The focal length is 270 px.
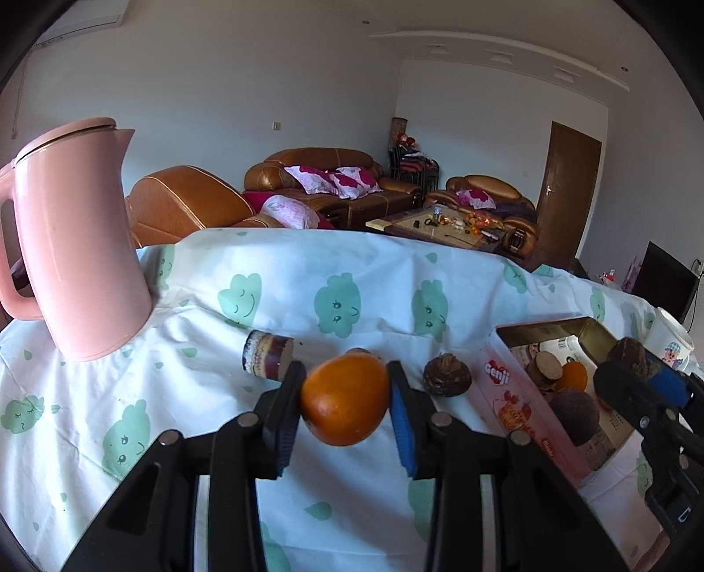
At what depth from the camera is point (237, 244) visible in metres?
0.268

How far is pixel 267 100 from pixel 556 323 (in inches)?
112.98

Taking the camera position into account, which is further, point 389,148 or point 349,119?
point 389,148

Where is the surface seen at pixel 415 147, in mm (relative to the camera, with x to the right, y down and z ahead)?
(1158, -2488, 3749)

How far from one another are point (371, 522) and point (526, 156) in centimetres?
457.5

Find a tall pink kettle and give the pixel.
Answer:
[79, 263]

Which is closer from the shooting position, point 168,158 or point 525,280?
point 525,280

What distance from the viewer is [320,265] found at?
263 millimetres

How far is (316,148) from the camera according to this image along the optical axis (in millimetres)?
2603

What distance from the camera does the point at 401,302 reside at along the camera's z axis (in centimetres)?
25.0

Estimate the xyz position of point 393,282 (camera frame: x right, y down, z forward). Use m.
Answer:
(0.048, -0.018, 0.256)

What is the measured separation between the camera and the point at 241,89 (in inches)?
68.93

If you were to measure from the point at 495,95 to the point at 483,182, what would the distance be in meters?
1.590

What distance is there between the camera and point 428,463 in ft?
0.212

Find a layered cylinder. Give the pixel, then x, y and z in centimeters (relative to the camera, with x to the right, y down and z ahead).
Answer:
[268,354], at (-5.2, 3.7, 17.9)

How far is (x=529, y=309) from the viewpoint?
0.251 m

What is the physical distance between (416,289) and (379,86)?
442.1 cm

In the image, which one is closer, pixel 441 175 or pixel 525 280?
pixel 525 280

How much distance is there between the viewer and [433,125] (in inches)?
139.24
